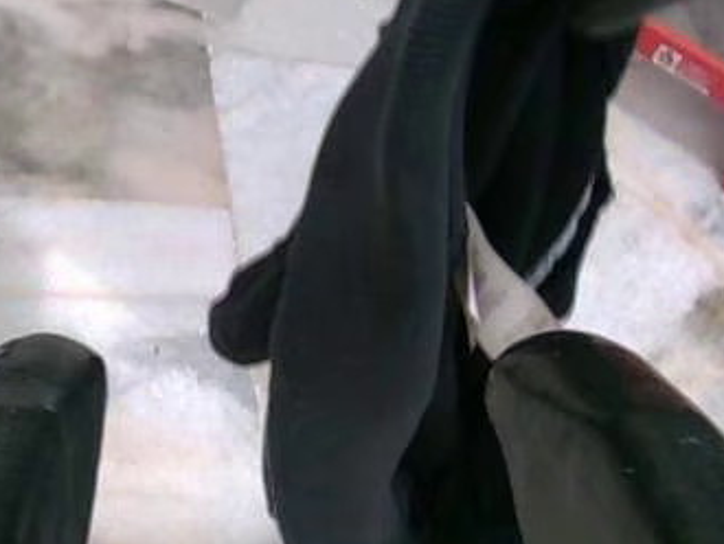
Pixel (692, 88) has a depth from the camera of 1.198 meters.
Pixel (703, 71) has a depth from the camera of 1.073 meters.
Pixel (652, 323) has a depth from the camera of 1.043 meters.
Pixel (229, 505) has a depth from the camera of 0.871 meters.
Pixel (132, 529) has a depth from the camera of 0.846 meters.
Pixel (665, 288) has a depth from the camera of 1.065 meters.
